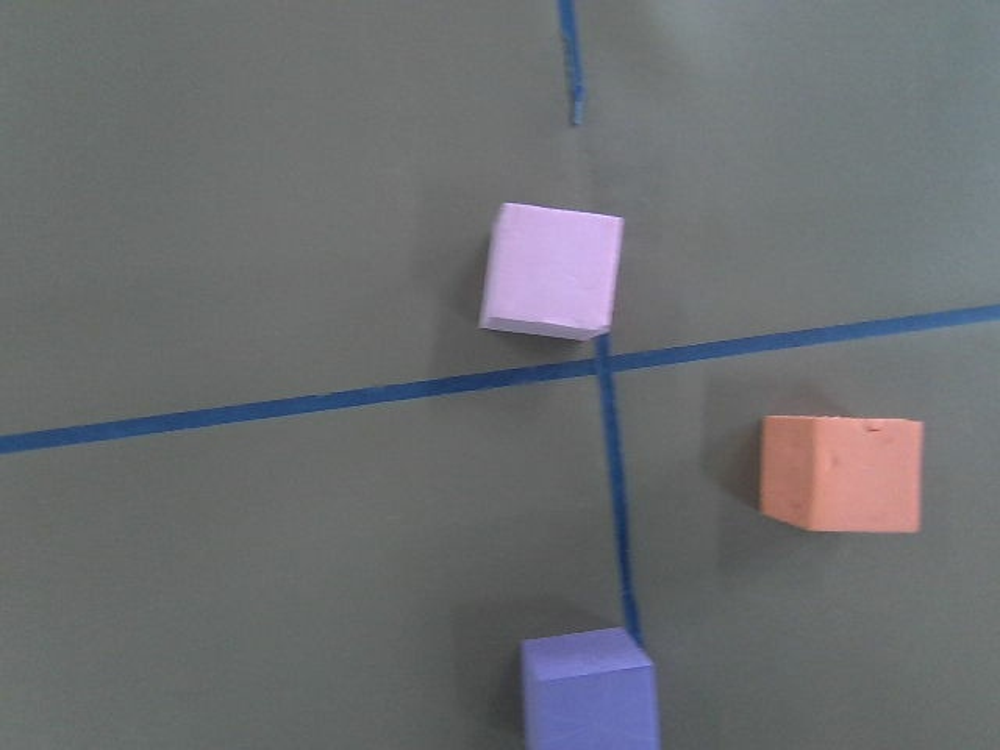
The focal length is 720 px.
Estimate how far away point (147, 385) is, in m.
0.405
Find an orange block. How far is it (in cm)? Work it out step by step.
Location: (841, 471)
Edge pixels: (838, 532), (842, 418)
Size in pixels = sqrt((842 - 838)**2 + (532 - 418)**2) = 114 px
Real size ~ 6.0 cm
Depth = focal length * real size / size in pixels = 720 * 6.0 / 114 = 37.9 cm
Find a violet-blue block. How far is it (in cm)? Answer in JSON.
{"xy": [588, 691], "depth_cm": 35.8}
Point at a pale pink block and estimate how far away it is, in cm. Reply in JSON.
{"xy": [549, 269], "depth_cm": 37.0}
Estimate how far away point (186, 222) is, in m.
0.410
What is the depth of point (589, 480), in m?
0.428
